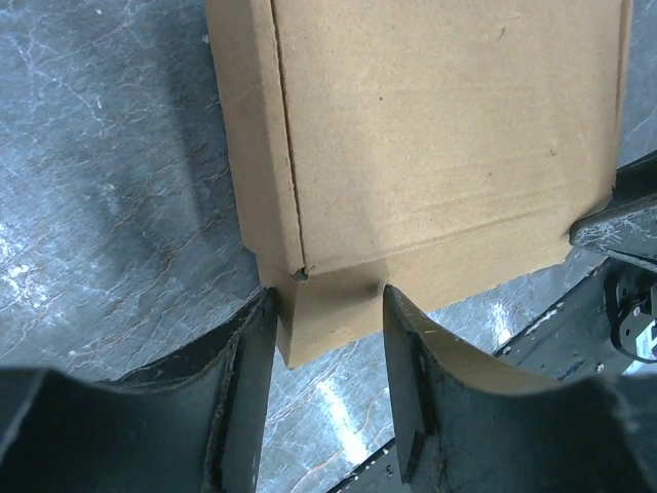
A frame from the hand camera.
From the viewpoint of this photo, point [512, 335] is 26.9 centimeters away.
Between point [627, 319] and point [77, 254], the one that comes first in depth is point [77, 254].
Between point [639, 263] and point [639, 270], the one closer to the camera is point [639, 263].
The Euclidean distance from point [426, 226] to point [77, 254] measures 12.3 centimeters.
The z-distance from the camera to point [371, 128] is 12.7 centimeters.
